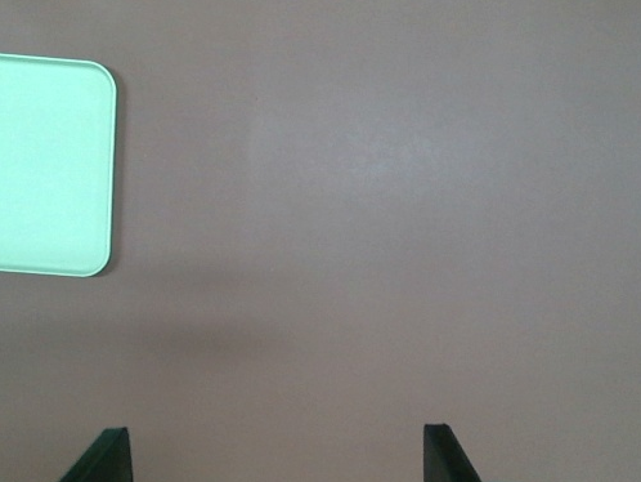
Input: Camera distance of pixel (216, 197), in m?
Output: The depth is 0.628 metres.
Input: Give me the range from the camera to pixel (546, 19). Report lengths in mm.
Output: About 629 millimetres from the camera.
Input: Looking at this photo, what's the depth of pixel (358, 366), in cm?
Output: Depth: 65.2 centimetres.
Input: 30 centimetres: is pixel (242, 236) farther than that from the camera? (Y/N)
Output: Y
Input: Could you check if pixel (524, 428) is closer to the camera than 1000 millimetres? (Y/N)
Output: Y
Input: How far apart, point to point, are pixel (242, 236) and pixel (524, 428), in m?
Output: ~0.457 metres
